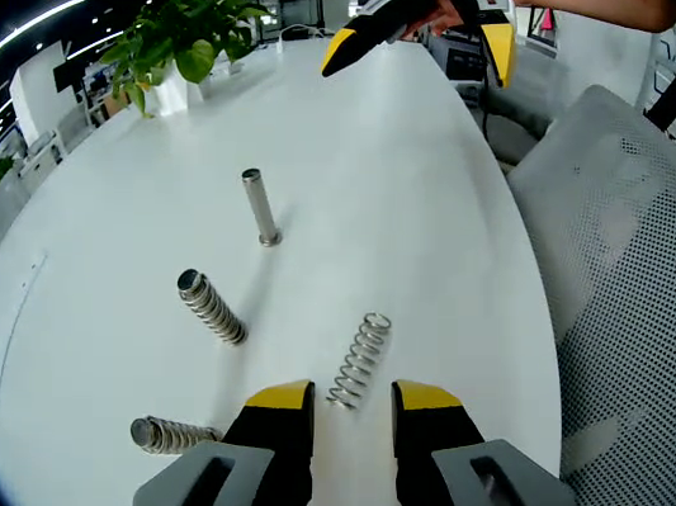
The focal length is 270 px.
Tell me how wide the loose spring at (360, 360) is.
Roughly 1.7 cm.

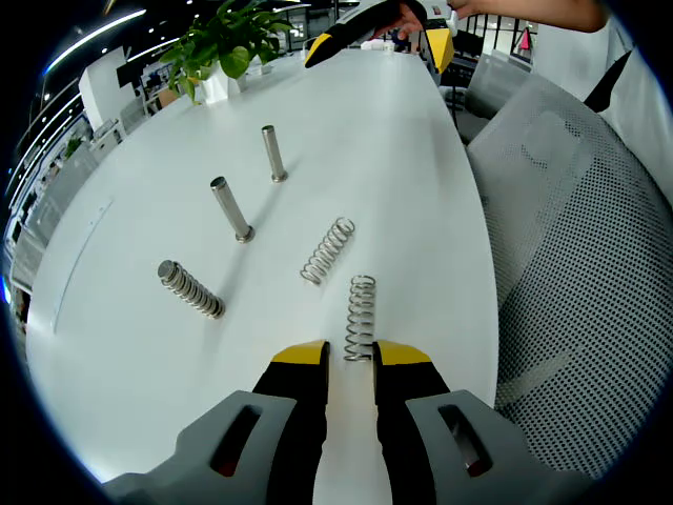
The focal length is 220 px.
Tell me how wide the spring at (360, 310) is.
Roughly 1.7 cm.

